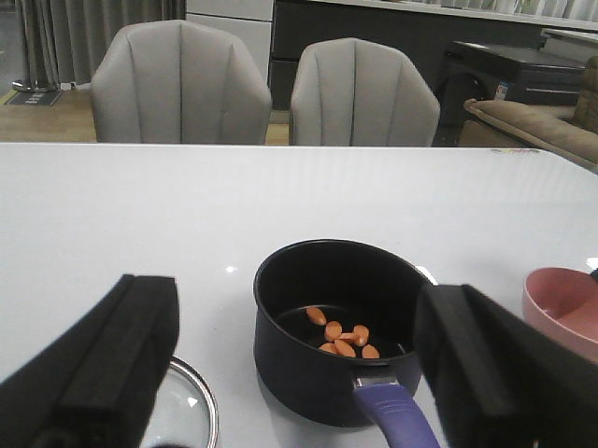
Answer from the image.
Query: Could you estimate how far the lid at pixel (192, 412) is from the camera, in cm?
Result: Approximately 38.5 cm.
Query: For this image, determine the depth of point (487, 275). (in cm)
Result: 61.0 cm, roughly.
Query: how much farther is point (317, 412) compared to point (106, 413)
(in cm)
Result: It's 30.4 cm farther away.
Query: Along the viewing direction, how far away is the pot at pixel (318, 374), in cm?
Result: It's 35.3 cm away.
